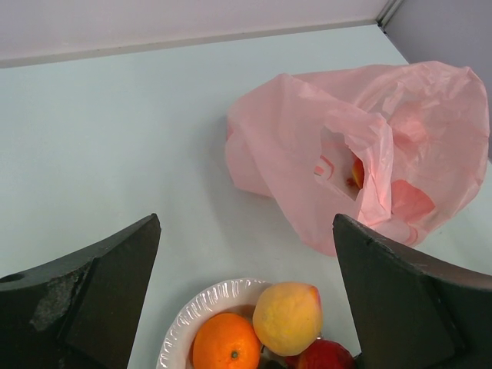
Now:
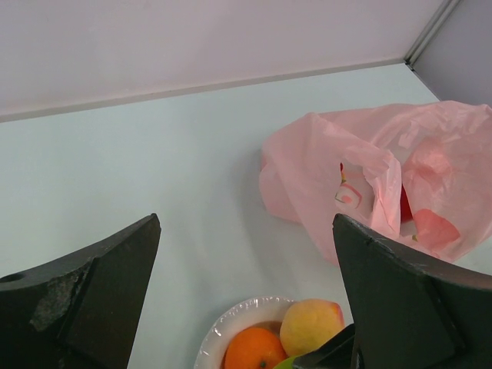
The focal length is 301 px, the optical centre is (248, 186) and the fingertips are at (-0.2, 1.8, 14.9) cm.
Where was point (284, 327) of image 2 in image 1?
[258, 313]
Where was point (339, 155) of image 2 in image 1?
[318, 121]
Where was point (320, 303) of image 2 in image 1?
[298, 287]
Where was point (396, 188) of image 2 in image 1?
[388, 160]
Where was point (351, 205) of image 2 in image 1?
[323, 176]
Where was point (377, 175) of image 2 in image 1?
[366, 145]
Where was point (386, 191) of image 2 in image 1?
[378, 165]
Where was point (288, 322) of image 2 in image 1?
[262, 308]
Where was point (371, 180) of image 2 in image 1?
[360, 151]
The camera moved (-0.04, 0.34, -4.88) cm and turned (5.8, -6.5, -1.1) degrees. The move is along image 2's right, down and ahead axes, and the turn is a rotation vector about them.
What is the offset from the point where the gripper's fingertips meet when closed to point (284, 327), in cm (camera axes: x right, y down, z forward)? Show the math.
Match in image 1: (258, 313)
Lens distortion: small
With the camera's turn undone = (258, 313) rotated by (-5.8, 6.5, 1.1) degrees = (291, 353)
Parallax in y = 353 - 327 = 26 px
Pixels from centre = 353 - 186 = 167 px
Depth = (focal length * move down - pixels from centre * move ahead) / parallax = (301 * 0.34 - 167 * (-4.88)) / 26 = (102.34 - (-814.96)) / 26 = 917.3 / 26 = 35.3 cm
Right of the camera = (x - centre x) * depth / focal length = (284 - 248) * 35.3 / 301 = 4.2 cm
Down from the camera = (y - centre y) * depth / focal length = (327 - 186) * 35.3 / 301 = 16.5 cm
From the fingertips = (right, down, depth) - fingertips = (4.2, 16.5, 35.3) - (-0.2, 1.8, 14.9) = (4.4, 14.7, 20.4) cm
Would closing now pinch that exact spot? no
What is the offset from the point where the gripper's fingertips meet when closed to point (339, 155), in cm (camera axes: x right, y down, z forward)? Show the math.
Match in image 1: (318, 121)
Lens distortion: small
With the camera's turn undone = (318, 121) rotated by (-5.8, 6.5, 1.1) degrees = (355, 152)
Parallax in x = 355 - 339 = 16 px
Pixels from centre = 355 - 248 = 107 px
Depth = (focal length * move right - pixels from centre * move ahead) / parallax = (301 * (-0.04) - 107 * (-4.88)) / 16 = (-12.04 - (-522.16)) / 16 = 510.12 / 16 = 31.9 cm
Right of the camera = (x - centre x) * depth / focal length = (339 - 248) * 31.9 / 301 = 9.6 cm
Down from the camera = (y - centre y) * depth / focal length = (155 - 186) * 31.9 / 301 = -3.3 cm
From the fingertips = (right, down, depth) - fingertips = (9.6, -3.3, 31.9) - (-0.2, 1.8, 14.9) = (9.8, -5.1, 17.0) cm
Would closing now pinch that exact spot? no
